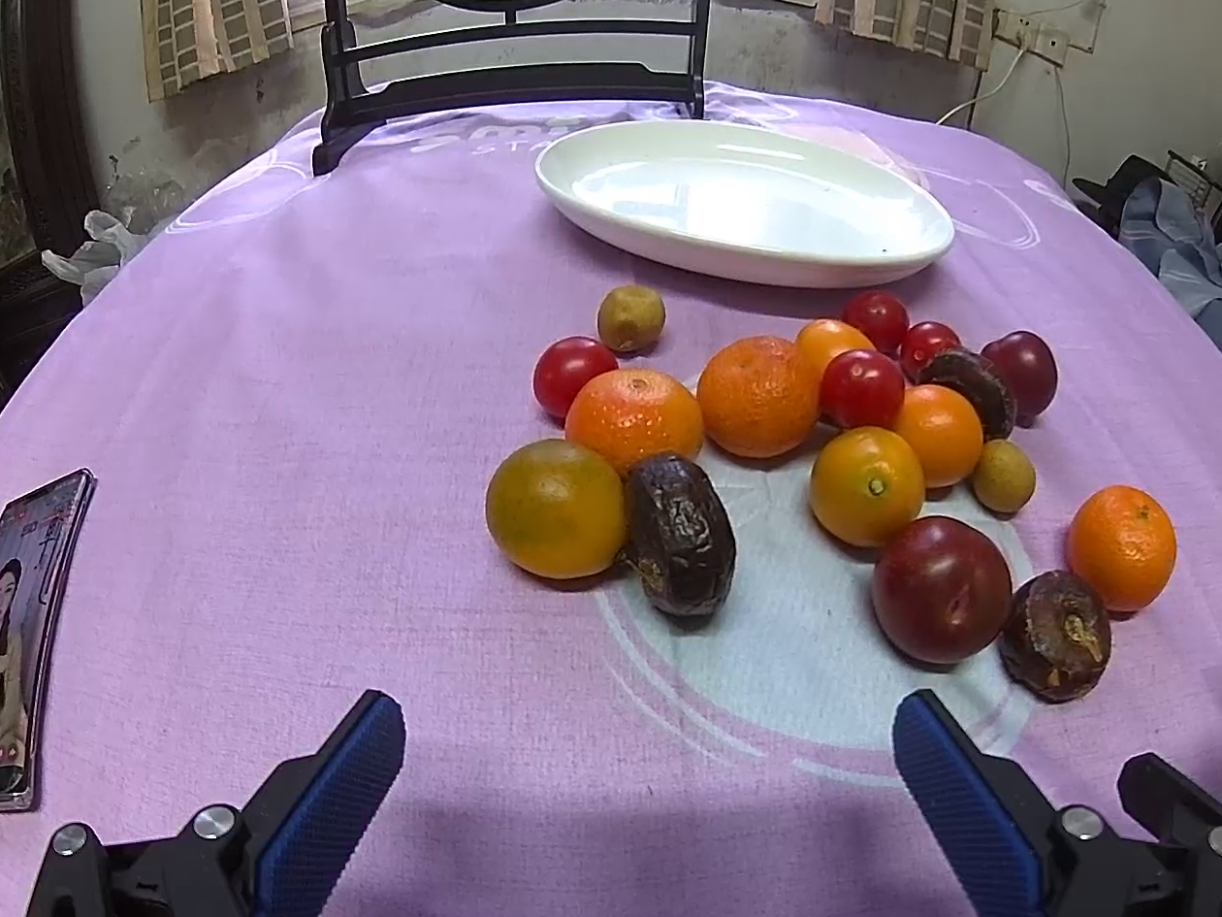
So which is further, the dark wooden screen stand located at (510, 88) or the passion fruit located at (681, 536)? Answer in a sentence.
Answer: Looking at the dark wooden screen stand located at (510, 88) and the passion fruit located at (681, 536), the one further back is the dark wooden screen stand.
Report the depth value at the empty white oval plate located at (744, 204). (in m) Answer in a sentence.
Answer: From the viewpoint of this photo, the empty white oval plate located at (744, 204) is 0.338 m away.
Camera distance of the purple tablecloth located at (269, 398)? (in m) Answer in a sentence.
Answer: The purple tablecloth located at (269, 398) lies at roughly 0.217 m from the camera.
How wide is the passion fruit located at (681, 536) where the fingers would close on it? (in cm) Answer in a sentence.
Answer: Measured across, the passion fruit located at (681, 536) comes to 2.7 cm.
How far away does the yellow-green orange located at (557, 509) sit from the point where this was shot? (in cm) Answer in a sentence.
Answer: From where the picture was taken, the yellow-green orange located at (557, 509) is about 15.3 cm away.
